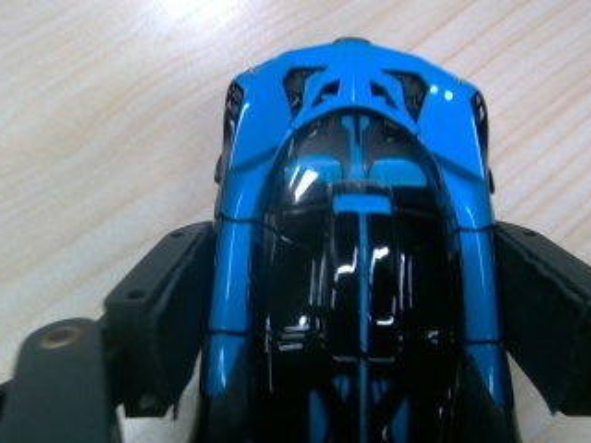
- What's the distance to the spot at (584,347) from the camera position?
1: 2.8 cm
2: 13.2 cm
3: 1.3 cm
4: 6.1 cm
- 4: 6.1 cm
- depth from camera for the spot at (495,296)
1: 12.2 cm
2: 7.9 cm
- 2: 7.9 cm
- Estimate the real-world distance between the spot at (148,155) and the spot at (578,381).
1: 12.0 cm
2: 25.1 cm
- 1: 12.0 cm
- State how much farther from the camera the spot at (12,104) is than the spot at (578,381).
1: 3.3 cm
2: 7.0 cm
3: 1.6 cm
- 2: 7.0 cm
- How far off is the spot at (148,155) from whoever took this picture?
1: 3.0 cm
2: 12.5 cm
3: 6.1 cm
- 2: 12.5 cm
- Given 7 cm, is the spot at (115,63) nearer the camera than that?
1: No
2: Yes
- 1: No
